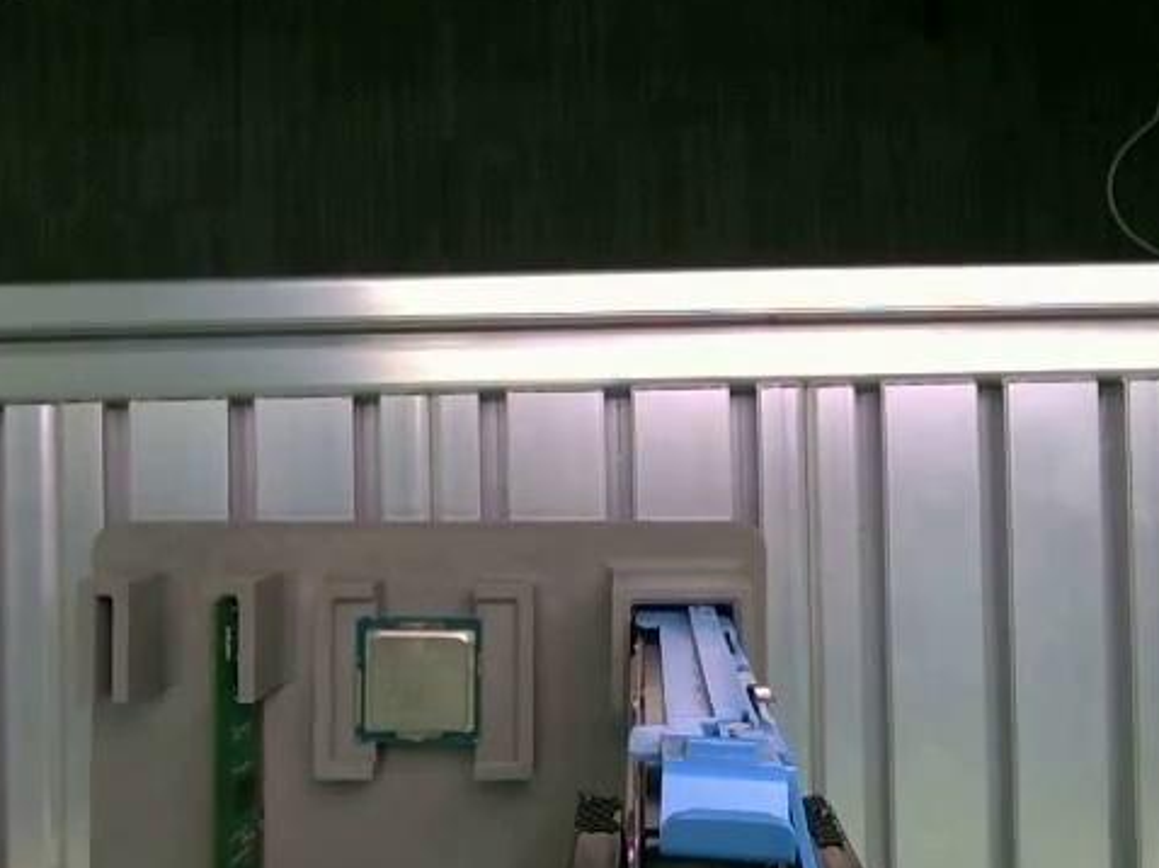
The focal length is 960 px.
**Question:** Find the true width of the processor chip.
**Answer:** 0.034 metres, roughly.

